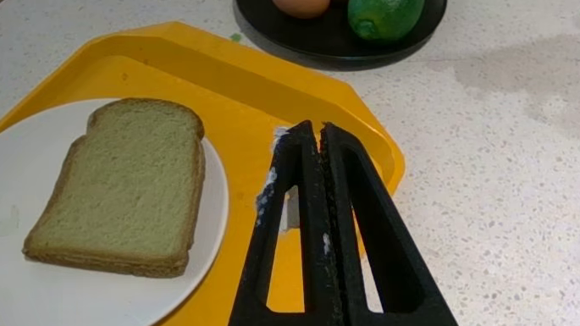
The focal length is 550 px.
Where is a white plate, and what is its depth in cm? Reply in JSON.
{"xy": [41, 310], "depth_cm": 34.8}
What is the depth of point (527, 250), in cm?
38.4
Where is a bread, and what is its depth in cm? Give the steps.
Pixel: (117, 221)
Edge pixels: (60, 173), (199, 199)
Size in the image = sqrt((199 - 60)^2 + (199 - 173)^2) = 141 px
Actual size: about 10.4 cm
Distance from the camera = focal length * actual size / size in the image = 550 * 10.4 / 141 = 40.6 cm
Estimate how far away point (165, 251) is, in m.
0.355
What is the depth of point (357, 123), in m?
0.429
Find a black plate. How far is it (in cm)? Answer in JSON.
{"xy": [320, 36], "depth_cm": 50.8}
